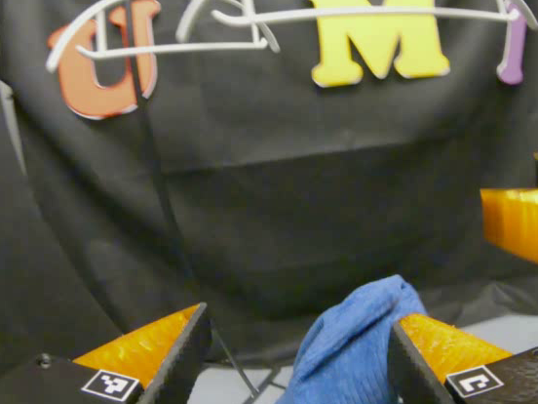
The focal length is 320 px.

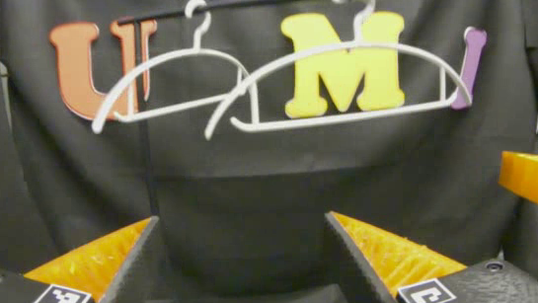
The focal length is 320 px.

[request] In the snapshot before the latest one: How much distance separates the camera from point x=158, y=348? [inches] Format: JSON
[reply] {"value_in": 3.9}
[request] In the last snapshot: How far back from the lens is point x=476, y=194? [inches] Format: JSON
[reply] {"value_in": 36.1}
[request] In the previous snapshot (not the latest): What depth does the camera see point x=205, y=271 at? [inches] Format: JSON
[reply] {"value_in": 32.9}
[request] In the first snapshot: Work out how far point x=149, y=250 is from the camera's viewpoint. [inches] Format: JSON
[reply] {"value_in": 32.8}
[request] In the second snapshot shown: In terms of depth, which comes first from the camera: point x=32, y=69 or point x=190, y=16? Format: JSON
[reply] {"value": "point x=190, y=16"}
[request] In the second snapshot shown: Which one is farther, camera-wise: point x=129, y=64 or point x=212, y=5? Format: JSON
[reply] {"value": "point x=129, y=64"}
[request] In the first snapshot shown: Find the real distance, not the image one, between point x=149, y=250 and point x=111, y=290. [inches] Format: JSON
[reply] {"value_in": 10.5}
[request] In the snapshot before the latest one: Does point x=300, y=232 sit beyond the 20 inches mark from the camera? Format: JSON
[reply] {"value": true}
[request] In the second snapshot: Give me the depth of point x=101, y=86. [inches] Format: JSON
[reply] {"value_in": 28.0}
